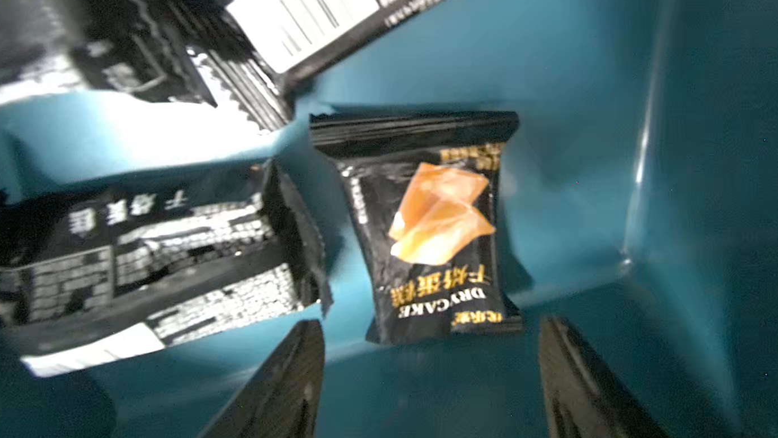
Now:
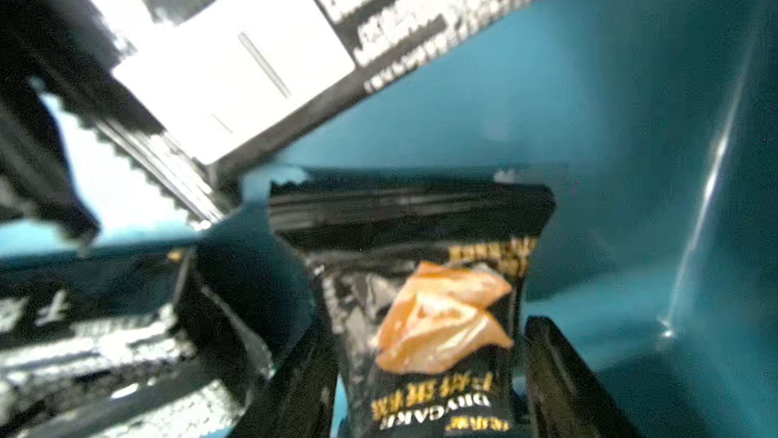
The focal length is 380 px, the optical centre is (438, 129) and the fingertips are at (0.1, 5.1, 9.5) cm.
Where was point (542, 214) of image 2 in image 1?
[508, 128]
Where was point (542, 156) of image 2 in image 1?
[513, 93]
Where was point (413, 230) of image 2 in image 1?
[413, 140]
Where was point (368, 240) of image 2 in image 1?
[383, 148]
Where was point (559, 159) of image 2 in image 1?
[526, 96]
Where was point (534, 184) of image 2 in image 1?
[506, 111]
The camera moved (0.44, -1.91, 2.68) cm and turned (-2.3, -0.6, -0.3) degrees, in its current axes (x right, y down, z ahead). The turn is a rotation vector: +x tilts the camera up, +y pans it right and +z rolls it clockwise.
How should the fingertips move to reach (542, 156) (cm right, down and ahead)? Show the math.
Same point in image 1: (513, 93)
Lens distortion: small
Without the rotation = (513, 93) rotated by (2.3, 0.6, 0.3) degrees = (518, 78)
Shift in y = 78 - 156 = -78 px
Pixels from centre = 78 - 129 = -51 px
Depth = (focal length · move down - pixels from centre · move ahead) / shift = (380 · (-1.91) - (-51) · 2.68) / (-78) = (-725.8 - (-136.68)) / (-78) = -589.12 / (-78) = 7.6 cm
Right of the camera = (x - centre x) · depth / focal length = (542 - 438) · 7.6 / 380 = 2.1 cm
Down from the camera = (y - centre y) · depth / focal length = (156 - 129) · 7.6 / 380 = 0.5 cm
Offset = (right, down, depth) - fingertips = (2.1, 0.5, 7.6) - (0.1, 5.1, 9.5) = (2.0, -4.6, -1.9) cm
Would the fingertips close on that exact spot? no
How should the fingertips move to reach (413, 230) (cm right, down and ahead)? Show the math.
Same point in image 1: (413, 140)
Lens distortion: small
Without the rotation = (413, 140) rotated by (2.3, 0.6, 0.3) degrees = (417, 125)
Shift in y = 125 - 230 = -105 px
Pixels from centre = 125 - 129 = -4 px
Depth = (focal length · move down - pixels from centre · move ahead) / shift = (380 · (-1.91) - (-4) · 2.68) / (-105) = (-725.8 - (-10.72)) / (-105) = -715.08 / (-105) = 6.8 cm
Right of the camera = (x - centre x) · depth / focal length = (413 - 438) · 6.8 / 380 = -0.4 cm
Down from the camera = (y - centre y) · depth / focal length = (230 - 129) · 6.8 / 380 = 1.8 cm
Offset = (right, down, depth) - fingertips = (-0.4, 1.8, 6.8) - (0.1, 5.1, 9.5) = (-0.5, -3.3, -2.7) cm
Would the fingertips close on that exact spot? no
